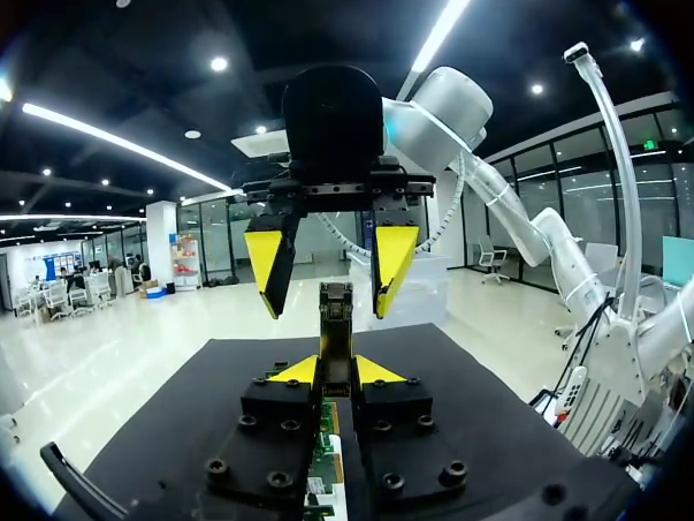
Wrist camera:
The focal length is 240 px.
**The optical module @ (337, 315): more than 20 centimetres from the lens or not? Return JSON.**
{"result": false}

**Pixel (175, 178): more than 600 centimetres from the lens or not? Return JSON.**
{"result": false}

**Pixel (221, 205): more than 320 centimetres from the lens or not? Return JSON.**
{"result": true}

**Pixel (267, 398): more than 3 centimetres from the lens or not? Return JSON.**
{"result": true}

